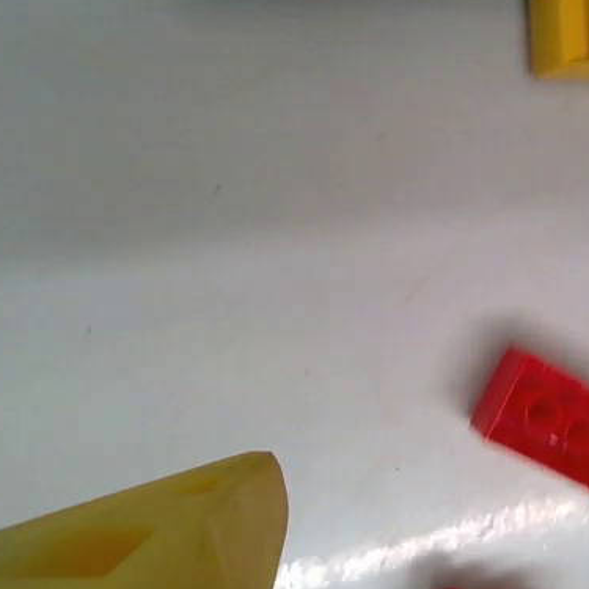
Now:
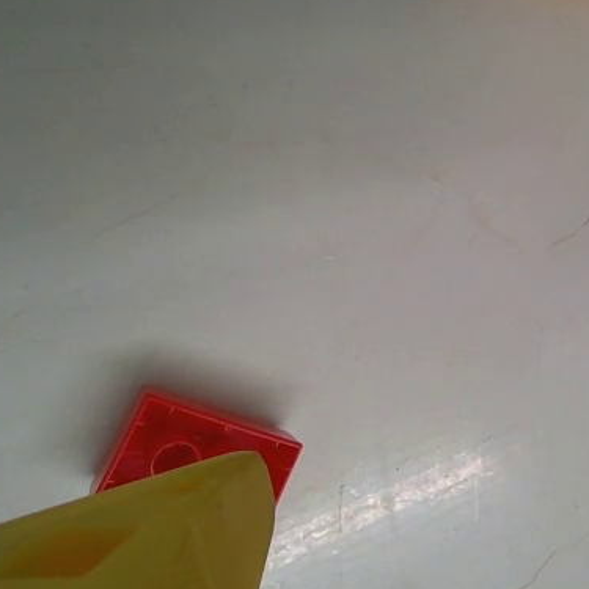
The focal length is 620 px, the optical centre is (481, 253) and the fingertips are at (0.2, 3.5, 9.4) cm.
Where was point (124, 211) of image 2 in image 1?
[503, 196]
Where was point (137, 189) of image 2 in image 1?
[513, 178]
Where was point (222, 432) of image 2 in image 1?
[578, 392]
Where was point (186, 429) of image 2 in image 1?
[551, 387]
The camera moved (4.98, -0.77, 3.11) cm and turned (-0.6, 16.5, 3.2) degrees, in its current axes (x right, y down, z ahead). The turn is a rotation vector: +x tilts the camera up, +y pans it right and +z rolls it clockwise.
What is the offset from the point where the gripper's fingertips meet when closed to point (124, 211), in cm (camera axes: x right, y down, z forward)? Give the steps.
Match in image 1: (503, 196)
Lens distortion: small
Corrected for the turn = (503, 196) rotated by (0.6, -16.5, -3.2) degrees = (317, 191)
Disparity in x = 317 - 124 = 193 px
Pixels from centre = 317 - 481 = -164 px
Depth = (focal length * move right - pixels from centre * move ahead) / disparity = (620 * 4.98 - (-164) * 3.11) / 193 = (3087.6 - (-510.04)) / 193 = 3597.64 / 193 = 18.6 cm
Right of the camera = (x - centre x) * depth / focal length = (124 - 481) * 18.6 / 620 = -10.7 cm
Down from the camera = (y - centre y) * depth / focal length = (211 - 253) * 18.6 / 620 = -1.3 cm
From the fingertips = (right, down, depth) - fingertips = (-10.7, -1.3, 18.6) - (0.2, 3.5, 9.4) = (-10.9, -4.8, 9.2) cm
Between the fingers? no
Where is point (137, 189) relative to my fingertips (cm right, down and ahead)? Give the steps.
Match in image 1: (513, 178)
Lens distortion: small
Corrected for the turn = (513, 178) rotated by (0.6, -16.5, -3.2) degrees = (327, 173)
Disparity in x = 327 - 137 = 190 px
Pixels from centre = 327 - 481 = -154 px
Depth = (focal length * move right - pixels from centre * move ahead) / disparity = (620 * 4.98 - (-154) * 3.11) / 190 = (3087.6 - (-478.94)) / 190 = 3566.54 / 190 = 18.8 cm
Right of the camera = (x - centre x) * depth / focal length = (137 - 481) * 18.8 / 620 = -10.4 cm
Down from the camera = (y - centre y) * depth / focal length = (189 - 253) * 18.8 / 620 = -1.9 cm
From the fingertips = (right, down, depth) - fingertips = (-10.4, -1.9, 18.8) - (0.2, 3.5, 9.4) = (-10.6, -5.4, 9.4) cm
Between the fingers? no
